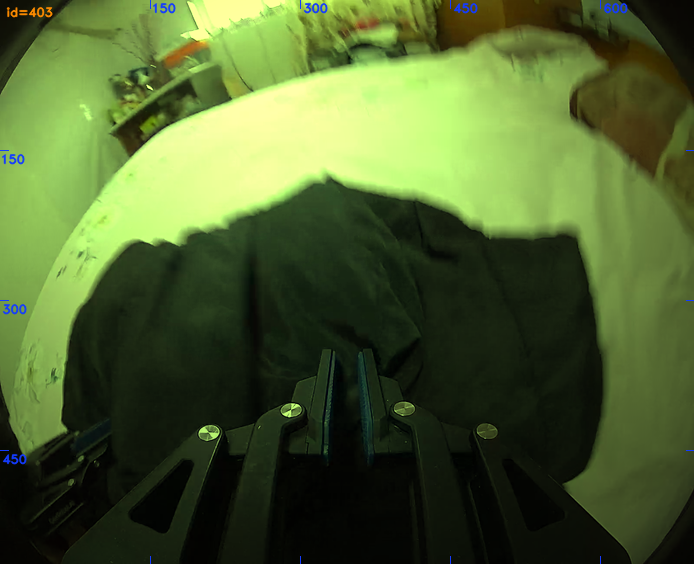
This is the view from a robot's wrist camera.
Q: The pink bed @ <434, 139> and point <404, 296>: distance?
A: 27.7cm
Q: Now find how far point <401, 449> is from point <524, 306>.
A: 11.3cm
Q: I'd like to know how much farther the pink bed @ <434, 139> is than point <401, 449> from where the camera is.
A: 23.8cm
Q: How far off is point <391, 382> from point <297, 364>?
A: 5.5cm
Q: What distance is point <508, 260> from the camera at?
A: 14.6cm
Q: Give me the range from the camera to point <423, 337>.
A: 12.8cm
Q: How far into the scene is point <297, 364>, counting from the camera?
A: 13.1cm
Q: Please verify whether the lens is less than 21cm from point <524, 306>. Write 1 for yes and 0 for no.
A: 1
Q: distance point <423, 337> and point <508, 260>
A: 7.9cm
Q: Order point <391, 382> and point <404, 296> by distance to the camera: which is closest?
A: Point <391, 382>
